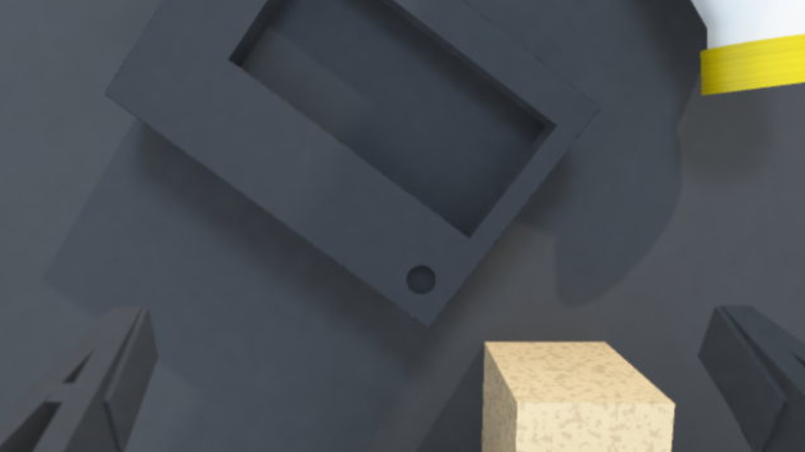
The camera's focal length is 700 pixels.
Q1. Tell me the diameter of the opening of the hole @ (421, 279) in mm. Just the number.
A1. 9

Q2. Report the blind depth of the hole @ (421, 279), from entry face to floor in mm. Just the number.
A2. 4

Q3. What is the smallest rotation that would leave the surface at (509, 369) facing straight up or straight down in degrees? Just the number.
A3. 90

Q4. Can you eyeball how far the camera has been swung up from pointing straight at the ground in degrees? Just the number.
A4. 7

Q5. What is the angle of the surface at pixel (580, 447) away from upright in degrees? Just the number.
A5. 90

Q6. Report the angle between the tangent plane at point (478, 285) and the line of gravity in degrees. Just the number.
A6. 90

